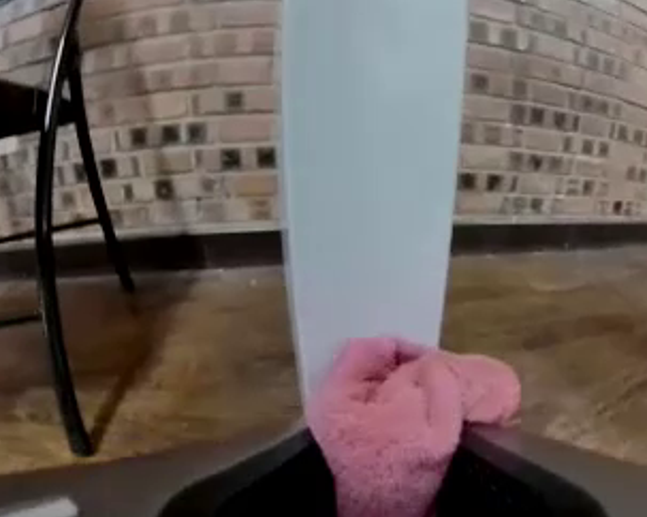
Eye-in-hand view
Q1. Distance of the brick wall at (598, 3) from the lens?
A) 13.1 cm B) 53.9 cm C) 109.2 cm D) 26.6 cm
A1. B

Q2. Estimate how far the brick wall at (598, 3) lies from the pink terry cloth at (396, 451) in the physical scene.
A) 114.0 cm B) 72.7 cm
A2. A

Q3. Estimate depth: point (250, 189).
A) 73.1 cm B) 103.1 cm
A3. A

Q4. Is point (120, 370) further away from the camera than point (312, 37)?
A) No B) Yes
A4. B

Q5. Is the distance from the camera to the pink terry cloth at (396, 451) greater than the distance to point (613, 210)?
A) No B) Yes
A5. A

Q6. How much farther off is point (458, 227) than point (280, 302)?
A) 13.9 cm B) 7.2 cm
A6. A

